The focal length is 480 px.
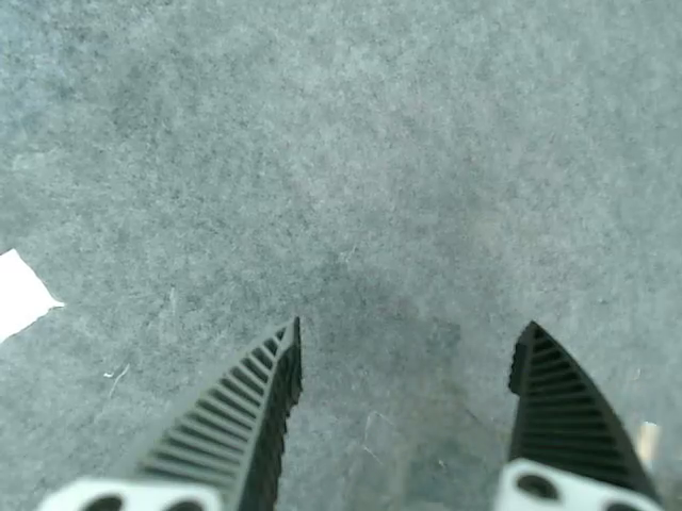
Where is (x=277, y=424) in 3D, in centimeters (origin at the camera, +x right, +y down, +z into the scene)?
(-1.3, 3.6, 10.4)

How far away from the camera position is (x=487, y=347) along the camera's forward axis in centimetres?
20.5

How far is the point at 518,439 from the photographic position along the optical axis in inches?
3.32

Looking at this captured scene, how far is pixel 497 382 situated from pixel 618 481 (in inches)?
5.53

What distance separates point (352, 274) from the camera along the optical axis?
0.185 meters

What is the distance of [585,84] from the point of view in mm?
209

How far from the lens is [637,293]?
0.226m

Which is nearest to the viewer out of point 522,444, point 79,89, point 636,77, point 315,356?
point 522,444

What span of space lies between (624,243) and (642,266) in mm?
15

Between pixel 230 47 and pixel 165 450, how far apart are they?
0.135 m

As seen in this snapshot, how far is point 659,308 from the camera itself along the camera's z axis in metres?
0.230

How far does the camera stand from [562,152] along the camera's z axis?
20.8cm

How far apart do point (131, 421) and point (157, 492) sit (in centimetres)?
10.7

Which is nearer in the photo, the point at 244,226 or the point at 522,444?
the point at 522,444

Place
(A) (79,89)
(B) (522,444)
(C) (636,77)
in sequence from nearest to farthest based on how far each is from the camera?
(B) (522,444) → (A) (79,89) → (C) (636,77)

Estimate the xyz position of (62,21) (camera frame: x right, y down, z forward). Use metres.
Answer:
(-0.088, -0.074, 0.152)

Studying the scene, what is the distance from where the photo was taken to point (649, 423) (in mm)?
234

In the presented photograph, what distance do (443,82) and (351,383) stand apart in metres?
0.124

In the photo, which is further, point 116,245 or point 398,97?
point 398,97

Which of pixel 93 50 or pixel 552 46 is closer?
pixel 93 50

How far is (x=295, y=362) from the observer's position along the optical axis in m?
0.119

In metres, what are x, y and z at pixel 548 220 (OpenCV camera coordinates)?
(0.090, -0.016, 0.209)

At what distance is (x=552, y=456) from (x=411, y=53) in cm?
15.4
